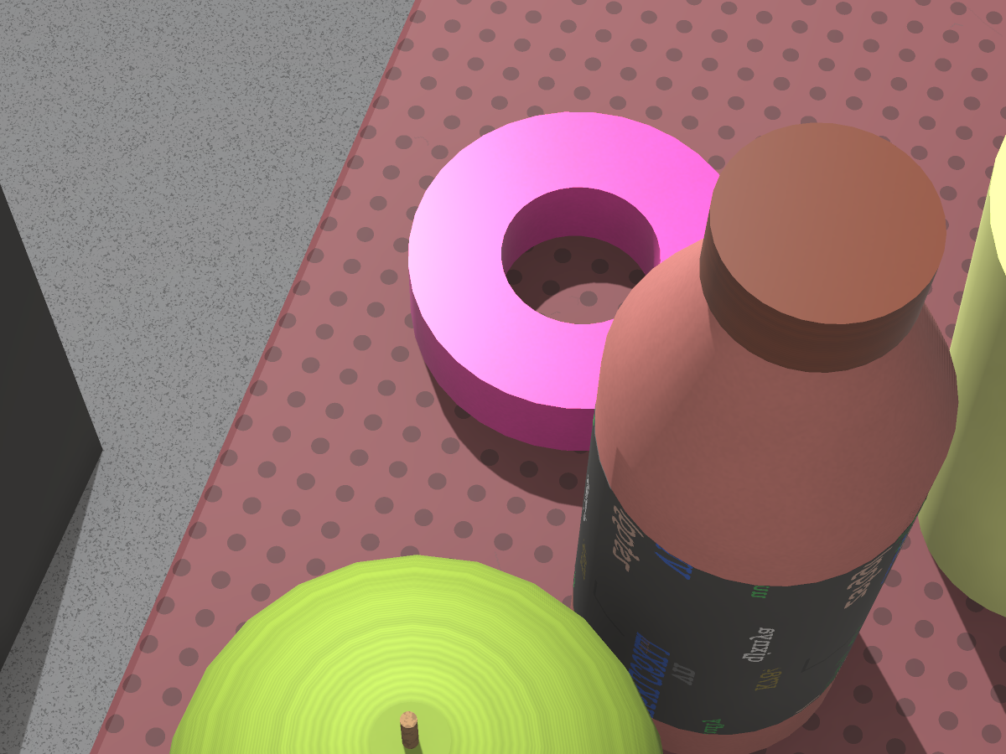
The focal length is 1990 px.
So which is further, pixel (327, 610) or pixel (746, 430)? pixel (327, 610)
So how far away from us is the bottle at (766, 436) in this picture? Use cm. 26.8 cm
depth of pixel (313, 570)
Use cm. 38.7 cm
